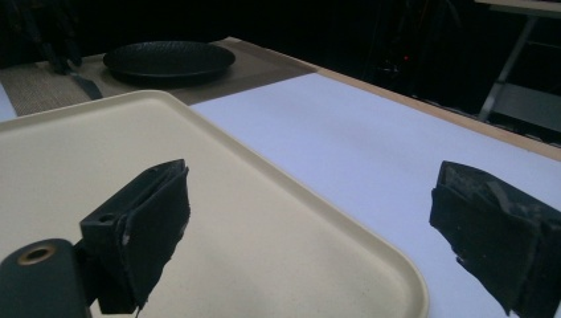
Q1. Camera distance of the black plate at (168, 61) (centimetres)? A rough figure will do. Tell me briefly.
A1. Looking through the camera, the black plate at (168, 61) is about 50 centimetres away.

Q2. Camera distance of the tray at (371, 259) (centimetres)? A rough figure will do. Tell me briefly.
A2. Looking through the camera, the tray at (371, 259) is about 20 centimetres away.

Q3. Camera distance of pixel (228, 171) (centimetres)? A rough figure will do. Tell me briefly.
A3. Looking through the camera, pixel (228, 171) is about 26 centimetres away.

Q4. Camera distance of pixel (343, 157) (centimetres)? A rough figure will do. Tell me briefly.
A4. Looking through the camera, pixel (343, 157) is about 31 centimetres away.

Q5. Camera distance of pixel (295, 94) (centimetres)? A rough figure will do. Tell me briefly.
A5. Looking through the camera, pixel (295, 94) is about 44 centimetres away.

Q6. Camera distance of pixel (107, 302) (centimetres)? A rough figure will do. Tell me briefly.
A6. Looking through the camera, pixel (107, 302) is about 6 centimetres away.

